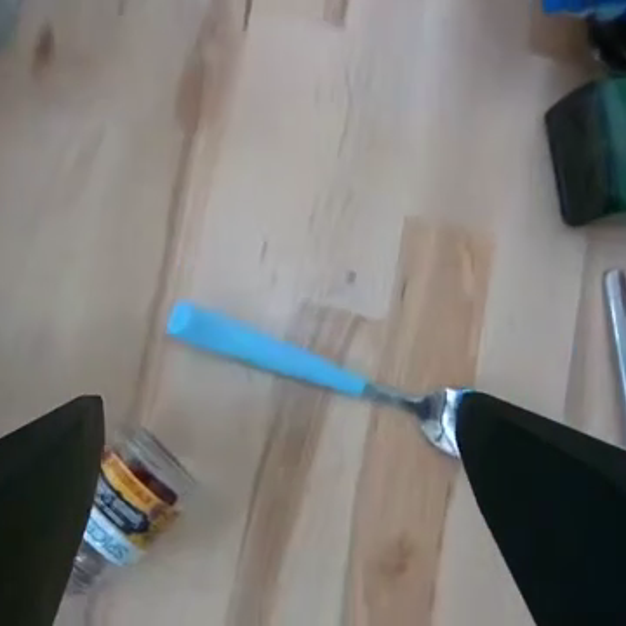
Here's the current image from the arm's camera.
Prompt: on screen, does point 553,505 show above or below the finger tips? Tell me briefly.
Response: Point 553,505 appears below the finger tips in the 2D image.

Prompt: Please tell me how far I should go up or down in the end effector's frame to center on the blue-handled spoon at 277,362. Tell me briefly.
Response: Move the gripper 41mm down.

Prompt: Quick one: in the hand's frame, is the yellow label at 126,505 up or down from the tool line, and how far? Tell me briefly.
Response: Should be 70mm down.

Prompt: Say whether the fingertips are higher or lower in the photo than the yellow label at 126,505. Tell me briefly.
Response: The fingertips are higher in the photo.

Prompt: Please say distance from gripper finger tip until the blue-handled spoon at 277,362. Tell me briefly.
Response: Estimated at 124mm.

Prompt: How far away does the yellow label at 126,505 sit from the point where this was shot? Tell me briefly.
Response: Somewhere near 192mm.

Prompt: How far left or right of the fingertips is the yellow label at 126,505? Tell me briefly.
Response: Looks like 46mm to the left.

